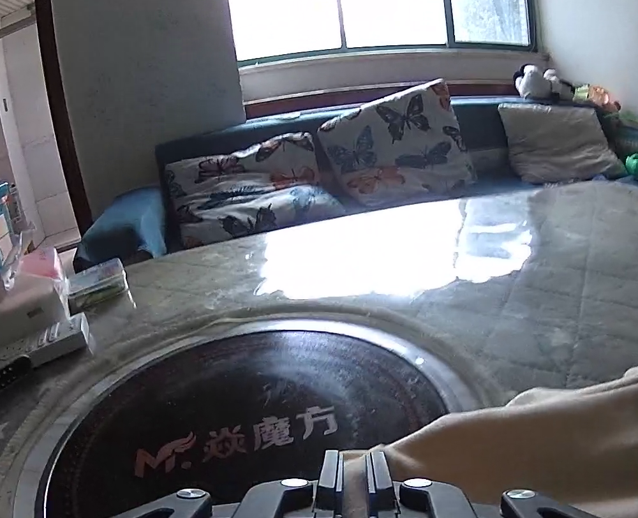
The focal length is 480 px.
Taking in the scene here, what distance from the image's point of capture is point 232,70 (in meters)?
1.955

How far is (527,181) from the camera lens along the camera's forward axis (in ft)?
6.430

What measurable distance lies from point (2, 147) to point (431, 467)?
4721 mm

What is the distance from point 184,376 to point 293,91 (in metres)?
2.530

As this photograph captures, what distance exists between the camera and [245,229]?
1619 millimetres

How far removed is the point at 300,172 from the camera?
188.2cm

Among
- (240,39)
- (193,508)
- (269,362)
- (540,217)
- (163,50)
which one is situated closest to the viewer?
(193,508)

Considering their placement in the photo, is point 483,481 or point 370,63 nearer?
point 483,481

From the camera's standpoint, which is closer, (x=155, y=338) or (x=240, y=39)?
(x=155, y=338)

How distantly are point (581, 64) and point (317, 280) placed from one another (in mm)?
2933

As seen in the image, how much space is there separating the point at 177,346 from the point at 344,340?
0.120 m

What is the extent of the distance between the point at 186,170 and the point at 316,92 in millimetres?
979

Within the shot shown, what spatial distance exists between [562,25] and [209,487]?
3.284m

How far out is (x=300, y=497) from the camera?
10.0 cm

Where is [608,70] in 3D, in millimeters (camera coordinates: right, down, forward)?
(1648, -1205, 2260)

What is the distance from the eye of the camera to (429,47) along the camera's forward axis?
8.915 ft

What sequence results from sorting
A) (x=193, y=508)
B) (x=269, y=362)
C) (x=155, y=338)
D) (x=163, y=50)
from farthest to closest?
(x=163, y=50), (x=155, y=338), (x=269, y=362), (x=193, y=508)

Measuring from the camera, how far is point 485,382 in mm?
243

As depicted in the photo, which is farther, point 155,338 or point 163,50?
point 163,50

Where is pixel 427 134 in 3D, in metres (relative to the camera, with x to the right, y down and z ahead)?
(0.450, -0.544, 1.938)

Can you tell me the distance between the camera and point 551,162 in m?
1.985

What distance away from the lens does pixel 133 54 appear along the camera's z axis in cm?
181.6

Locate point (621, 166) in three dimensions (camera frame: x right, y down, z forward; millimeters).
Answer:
(1409, -505, 1892)
